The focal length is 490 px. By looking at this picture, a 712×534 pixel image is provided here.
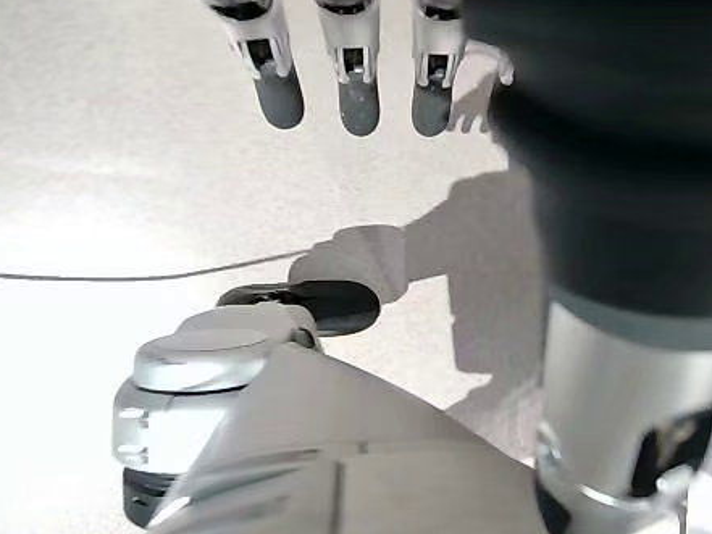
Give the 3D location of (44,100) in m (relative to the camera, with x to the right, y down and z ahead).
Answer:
(-0.357, -0.192, 0.593)

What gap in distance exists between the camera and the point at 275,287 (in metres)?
0.635

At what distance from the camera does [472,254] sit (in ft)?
2.269

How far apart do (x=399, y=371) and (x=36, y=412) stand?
1.429ft

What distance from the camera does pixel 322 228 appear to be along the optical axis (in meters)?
0.655

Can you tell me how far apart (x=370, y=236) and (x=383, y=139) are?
135 mm

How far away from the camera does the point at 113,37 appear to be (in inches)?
23.89

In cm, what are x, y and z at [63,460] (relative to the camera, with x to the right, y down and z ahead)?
(-33.3, 22.2, 59.1)

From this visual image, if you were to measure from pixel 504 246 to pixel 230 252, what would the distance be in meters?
0.380

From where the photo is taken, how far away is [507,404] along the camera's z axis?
70.4 cm

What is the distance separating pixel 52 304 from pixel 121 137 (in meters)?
0.208

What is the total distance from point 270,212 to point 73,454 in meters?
0.361

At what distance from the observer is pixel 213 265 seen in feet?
2.029

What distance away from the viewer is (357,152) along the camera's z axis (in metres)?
0.667

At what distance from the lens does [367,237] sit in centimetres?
66.8

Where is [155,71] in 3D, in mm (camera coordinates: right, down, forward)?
(-240, -237, 613)

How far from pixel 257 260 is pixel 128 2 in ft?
1.127

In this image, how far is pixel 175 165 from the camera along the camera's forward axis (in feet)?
2.015
